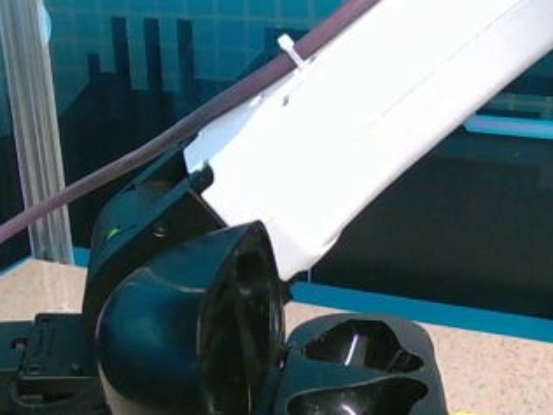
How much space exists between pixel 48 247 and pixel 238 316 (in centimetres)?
90.7

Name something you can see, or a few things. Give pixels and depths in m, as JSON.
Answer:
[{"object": "open black charging case", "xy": [354, 403], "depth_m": 0.073}]

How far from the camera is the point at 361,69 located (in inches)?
9.40

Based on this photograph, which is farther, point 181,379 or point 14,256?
point 14,256

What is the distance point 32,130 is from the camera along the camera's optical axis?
0.886 m

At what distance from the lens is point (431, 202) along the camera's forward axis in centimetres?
74.5

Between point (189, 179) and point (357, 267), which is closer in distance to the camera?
point (189, 179)

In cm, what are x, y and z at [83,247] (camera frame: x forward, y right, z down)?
(95.5, -25.9, 5.5)

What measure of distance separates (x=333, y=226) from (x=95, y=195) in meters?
0.718

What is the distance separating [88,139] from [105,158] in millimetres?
33

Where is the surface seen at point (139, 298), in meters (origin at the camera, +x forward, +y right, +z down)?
(0.073, -0.014, 0.009)

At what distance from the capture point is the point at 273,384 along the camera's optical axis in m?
0.079

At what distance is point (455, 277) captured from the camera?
76.2 cm

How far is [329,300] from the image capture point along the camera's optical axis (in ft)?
2.623

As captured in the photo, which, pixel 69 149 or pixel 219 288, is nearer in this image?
pixel 219 288

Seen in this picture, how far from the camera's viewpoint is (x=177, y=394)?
0.065 metres

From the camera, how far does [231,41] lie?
0.776m

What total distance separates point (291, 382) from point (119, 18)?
2.639 ft
